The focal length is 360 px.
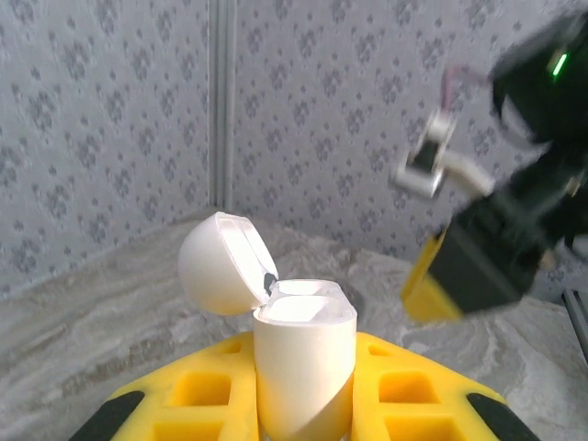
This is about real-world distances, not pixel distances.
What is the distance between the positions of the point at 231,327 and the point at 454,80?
533 millimetres

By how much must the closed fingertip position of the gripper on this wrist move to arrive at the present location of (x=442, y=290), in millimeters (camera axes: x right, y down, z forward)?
(90, 9, 135)

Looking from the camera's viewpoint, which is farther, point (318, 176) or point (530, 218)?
point (318, 176)

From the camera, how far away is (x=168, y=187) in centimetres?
73.5

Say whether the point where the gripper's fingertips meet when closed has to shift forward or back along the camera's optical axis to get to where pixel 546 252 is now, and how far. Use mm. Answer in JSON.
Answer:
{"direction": "forward", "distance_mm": 131}

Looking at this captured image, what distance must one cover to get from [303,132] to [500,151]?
0.368 metres

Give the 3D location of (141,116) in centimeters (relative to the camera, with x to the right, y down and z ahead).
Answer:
(-27.6, -18.5, 63.2)

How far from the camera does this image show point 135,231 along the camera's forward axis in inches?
26.76

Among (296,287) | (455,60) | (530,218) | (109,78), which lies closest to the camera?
(296,287)

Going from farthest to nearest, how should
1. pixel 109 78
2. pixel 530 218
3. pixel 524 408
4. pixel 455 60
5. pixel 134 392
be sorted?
pixel 455 60
pixel 109 78
pixel 524 408
pixel 530 218
pixel 134 392

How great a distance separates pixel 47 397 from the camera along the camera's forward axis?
343mm

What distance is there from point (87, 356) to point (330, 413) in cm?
42.3

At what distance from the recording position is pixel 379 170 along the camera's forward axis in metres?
0.709

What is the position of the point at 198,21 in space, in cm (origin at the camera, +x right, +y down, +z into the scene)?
(-19.5, -39.1, 70.1)

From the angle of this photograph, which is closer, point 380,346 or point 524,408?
point 380,346

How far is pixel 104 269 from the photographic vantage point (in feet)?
1.805

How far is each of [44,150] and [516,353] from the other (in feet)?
2.268

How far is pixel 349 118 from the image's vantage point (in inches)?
27.67

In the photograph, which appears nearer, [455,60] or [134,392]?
[134,392]

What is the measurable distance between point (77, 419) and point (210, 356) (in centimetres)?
34.5

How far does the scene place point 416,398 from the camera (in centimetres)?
6.7

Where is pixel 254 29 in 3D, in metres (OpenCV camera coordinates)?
(-0.088, -0.386, 0.724)

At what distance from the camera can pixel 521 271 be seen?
0.224 meters

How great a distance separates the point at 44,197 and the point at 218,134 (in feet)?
1.279

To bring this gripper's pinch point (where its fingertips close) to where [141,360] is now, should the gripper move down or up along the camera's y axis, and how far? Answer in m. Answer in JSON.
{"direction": "down", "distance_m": 0.119}

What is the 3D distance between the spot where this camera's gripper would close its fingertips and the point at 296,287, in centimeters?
1.8

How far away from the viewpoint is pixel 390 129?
26.62 inches
